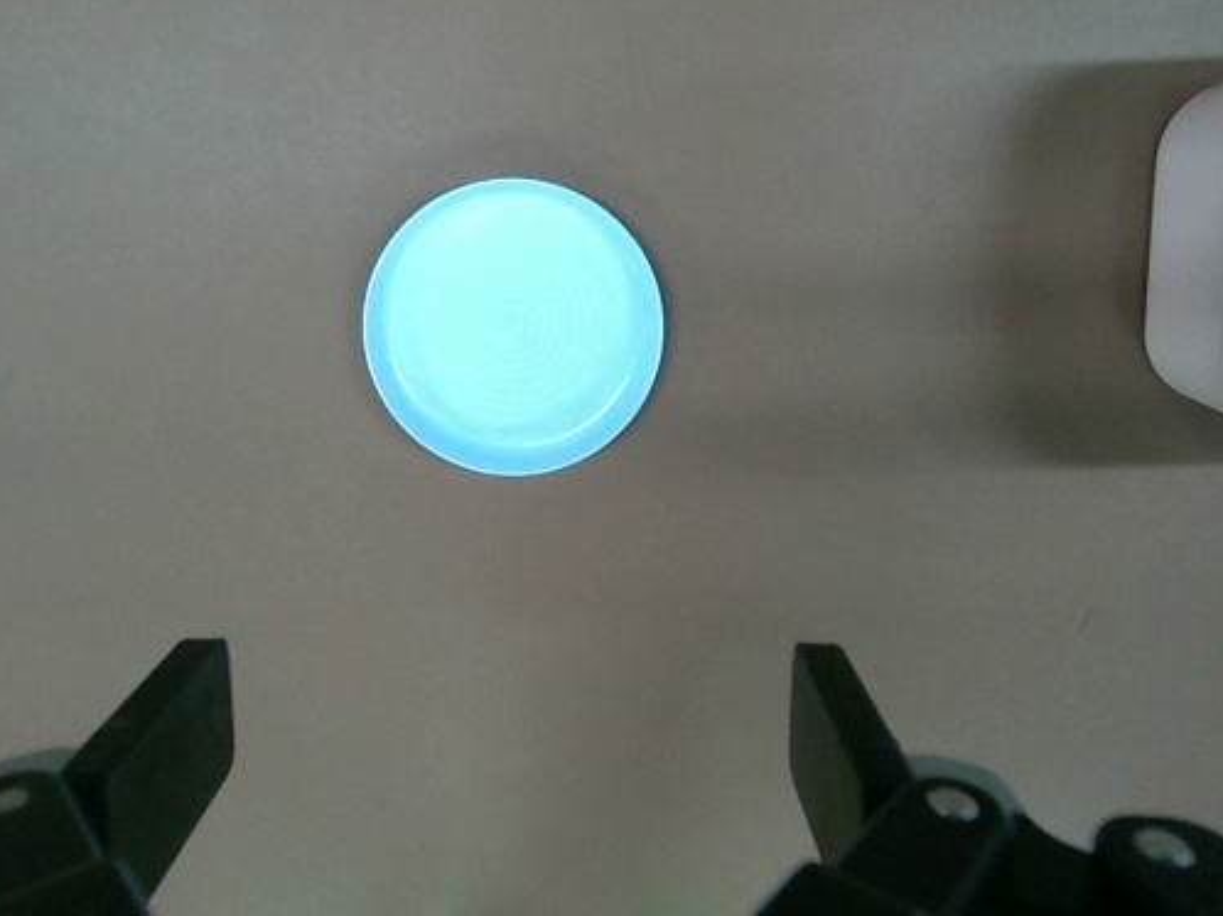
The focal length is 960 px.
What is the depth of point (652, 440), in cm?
62.0
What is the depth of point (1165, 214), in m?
0.57
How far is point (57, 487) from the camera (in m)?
0.62
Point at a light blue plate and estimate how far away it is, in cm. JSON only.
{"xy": [516, 320], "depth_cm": 60.3}
